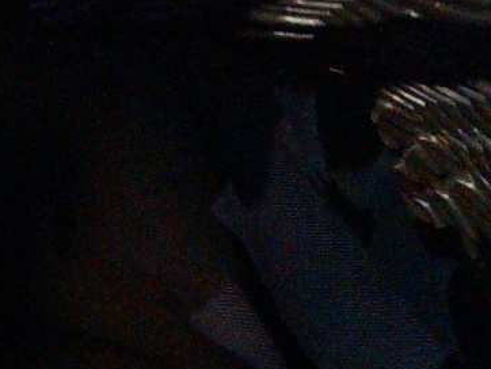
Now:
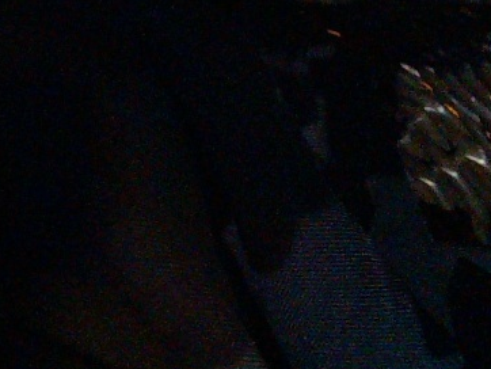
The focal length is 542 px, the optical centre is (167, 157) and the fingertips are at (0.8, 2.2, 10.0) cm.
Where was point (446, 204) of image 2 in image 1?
[439, 222]
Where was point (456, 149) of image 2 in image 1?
[447, 174]
